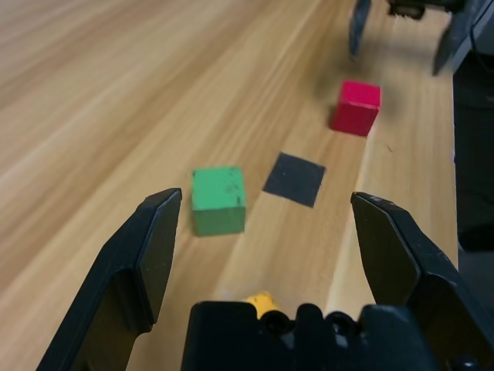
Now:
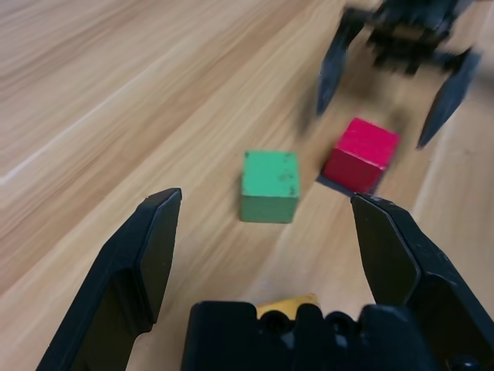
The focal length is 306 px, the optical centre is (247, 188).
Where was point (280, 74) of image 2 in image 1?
[221, 97]
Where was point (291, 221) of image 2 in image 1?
[243, 230]
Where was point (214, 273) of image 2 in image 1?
[176, 288]
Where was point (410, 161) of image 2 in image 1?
[344, 162]
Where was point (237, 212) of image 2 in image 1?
[192, 227]
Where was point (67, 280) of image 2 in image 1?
[23, 320]
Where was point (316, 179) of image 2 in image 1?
[263, 188]
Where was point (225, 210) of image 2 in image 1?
[181, 227]
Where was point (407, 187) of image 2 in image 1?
[344, 186]
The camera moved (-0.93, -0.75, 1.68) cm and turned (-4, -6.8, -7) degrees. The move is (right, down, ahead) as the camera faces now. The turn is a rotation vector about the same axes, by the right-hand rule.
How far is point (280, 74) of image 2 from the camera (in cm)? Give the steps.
In image 1: (221, 97)
Lens distortion: small
Corrected for the turn = (221, 97) rotated by (4, 6.8, 7) degrees = (270, 73)
Parallax in x = 270 - 280 = -10 px
Pixels from centre = 270 - 247 = 23 px
Depth = (focal length * move right - pixels from centre * move ahead) / parallax = (306 * (-0.93) - 23 * 1.68) / (-10) = (-284.58 - 38.64) / (-10) = -323.22 / (-10) = 32.3 cm
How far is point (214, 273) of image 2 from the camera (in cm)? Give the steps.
In image 1: (176, 288)
Lens distortion: small
Corrected for the turn = (176, 288) rotated by (4, 6.8, 7) degrees = (204, 256)
Parallax in y = 256 - 273 = -17 px
Pixels from centre = 256 - 188 = 68 px
Depth = (focal length * move down - pixels from centre * move ahead) / parallax = (306 * (-0.75) - 68 * 1.68) / (-17) = (-229.5 - 114.24) / (-17) = -343.74 / (-17) = 20.2 cm
